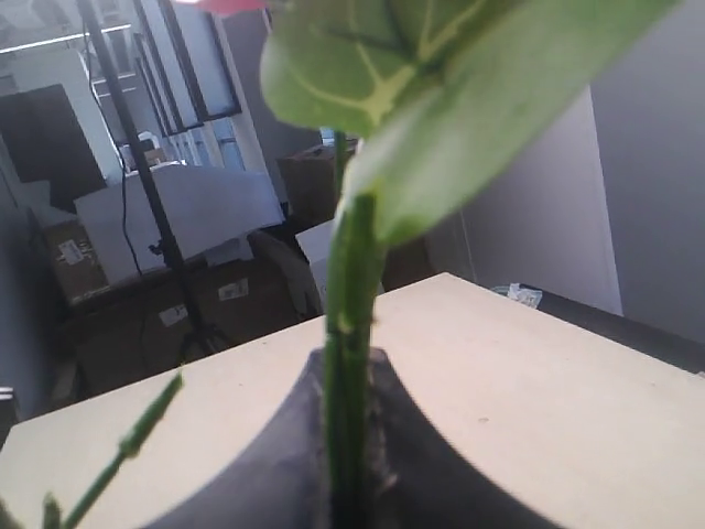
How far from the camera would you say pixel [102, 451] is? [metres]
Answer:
0.685 metres
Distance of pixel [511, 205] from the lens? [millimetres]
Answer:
1440 millimetres
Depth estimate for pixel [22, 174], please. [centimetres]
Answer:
203.4 centimetres
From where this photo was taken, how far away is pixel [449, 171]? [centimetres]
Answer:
7.9 centimetres
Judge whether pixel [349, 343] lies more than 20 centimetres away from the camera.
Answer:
nope
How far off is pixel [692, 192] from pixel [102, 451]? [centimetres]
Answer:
94.6 centimetres
